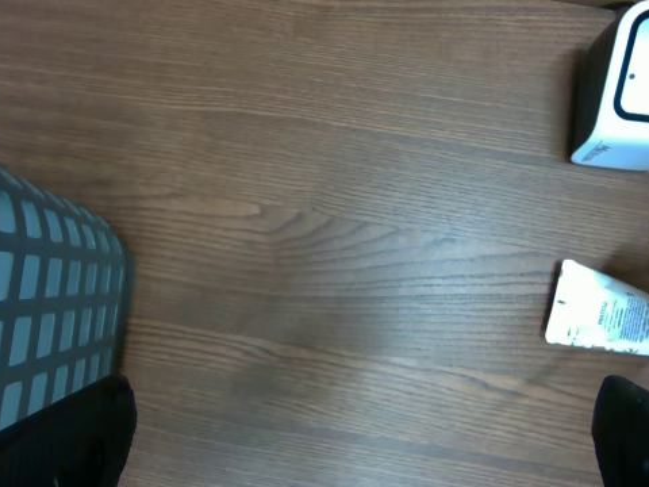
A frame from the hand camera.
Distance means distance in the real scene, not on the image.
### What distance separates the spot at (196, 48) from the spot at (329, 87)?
13.8cm.

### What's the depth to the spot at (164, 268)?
42.6cm.

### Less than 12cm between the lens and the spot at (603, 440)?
Yes.

